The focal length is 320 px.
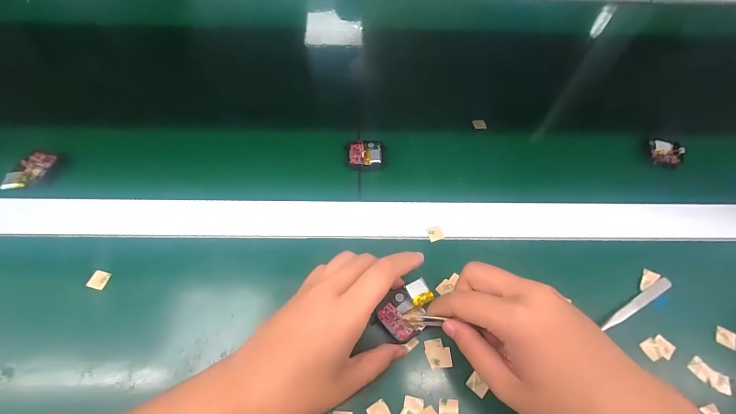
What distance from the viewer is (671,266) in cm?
38.1

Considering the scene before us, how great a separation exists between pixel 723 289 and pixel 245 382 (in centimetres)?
48.6

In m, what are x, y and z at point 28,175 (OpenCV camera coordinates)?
(-0.345, -0.032, 0.326)

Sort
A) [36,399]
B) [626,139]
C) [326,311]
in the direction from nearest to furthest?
[326,311] → [36,399] → [626,139]

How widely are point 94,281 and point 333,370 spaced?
0.777 feet

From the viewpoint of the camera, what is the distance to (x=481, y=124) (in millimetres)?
398

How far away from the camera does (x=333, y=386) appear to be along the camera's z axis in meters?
0.212

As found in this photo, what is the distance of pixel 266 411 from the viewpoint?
7.64 inches

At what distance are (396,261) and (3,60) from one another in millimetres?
1446

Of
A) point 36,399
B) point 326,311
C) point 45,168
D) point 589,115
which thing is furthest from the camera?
point 589,115

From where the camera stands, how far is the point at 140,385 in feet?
0.827

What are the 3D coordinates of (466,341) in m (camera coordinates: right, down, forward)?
(0.070, 0.096, 0.229)

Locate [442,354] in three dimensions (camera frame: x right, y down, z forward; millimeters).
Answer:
(62, 122, 266)

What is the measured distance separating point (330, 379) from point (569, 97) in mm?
807

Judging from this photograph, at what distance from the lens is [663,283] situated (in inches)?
11.66

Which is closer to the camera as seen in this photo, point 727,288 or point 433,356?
point 433,356

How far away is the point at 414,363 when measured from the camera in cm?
26.3

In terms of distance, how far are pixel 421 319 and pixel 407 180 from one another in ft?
0.505

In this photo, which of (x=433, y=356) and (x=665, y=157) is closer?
(x=433, y=356)

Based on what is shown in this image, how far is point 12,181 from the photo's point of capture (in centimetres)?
31.7

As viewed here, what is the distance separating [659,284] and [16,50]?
5.291 ft

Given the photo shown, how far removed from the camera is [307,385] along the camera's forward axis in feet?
0.661
